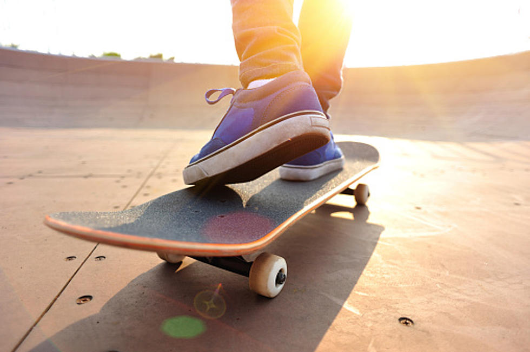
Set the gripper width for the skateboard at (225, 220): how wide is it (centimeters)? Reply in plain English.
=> The real width of the skateboard at (225, 220) is roughly 16.5cm.
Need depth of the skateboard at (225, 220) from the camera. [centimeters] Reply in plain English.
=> Seen from the camera, the skateboard at (225, 220) lies at a depth of 54.1cm.
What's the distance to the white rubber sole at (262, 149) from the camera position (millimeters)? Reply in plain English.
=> From where the picture was taken, the white rubber sole at (262, 149) is about 531mm away.
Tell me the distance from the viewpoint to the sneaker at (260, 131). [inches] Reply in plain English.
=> In camera coordinates, the sneaker at (260, 131) has a depth of 21.4in.
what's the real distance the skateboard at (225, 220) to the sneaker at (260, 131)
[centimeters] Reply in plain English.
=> distance from the skateboard at (225, 220) to the sneaker at (260, 131) is roughly 14.5cm
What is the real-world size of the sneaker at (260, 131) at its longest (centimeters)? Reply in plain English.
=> The actual length of the sneaker at (260, 131) is close to 25.7cm.
